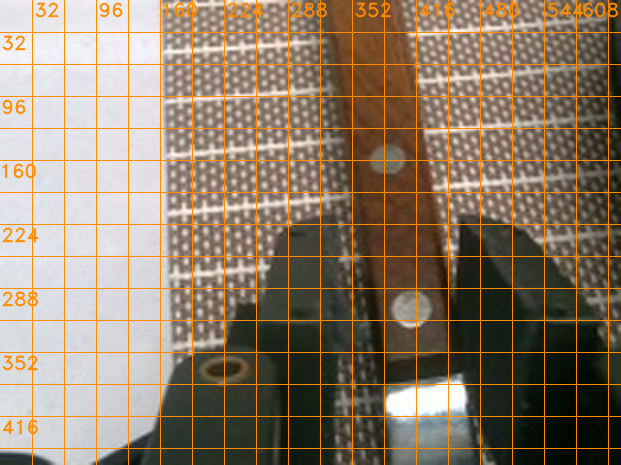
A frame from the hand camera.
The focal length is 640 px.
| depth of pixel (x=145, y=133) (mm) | 127 |
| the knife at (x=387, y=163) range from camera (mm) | 102 |
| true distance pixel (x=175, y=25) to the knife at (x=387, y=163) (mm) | 64 |
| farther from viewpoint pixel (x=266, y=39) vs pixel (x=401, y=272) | pixel (x=266, y=39) |
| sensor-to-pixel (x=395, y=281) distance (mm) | 93 |
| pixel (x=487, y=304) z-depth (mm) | 81 |
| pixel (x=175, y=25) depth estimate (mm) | 139 |
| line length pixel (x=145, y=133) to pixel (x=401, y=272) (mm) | 62 |
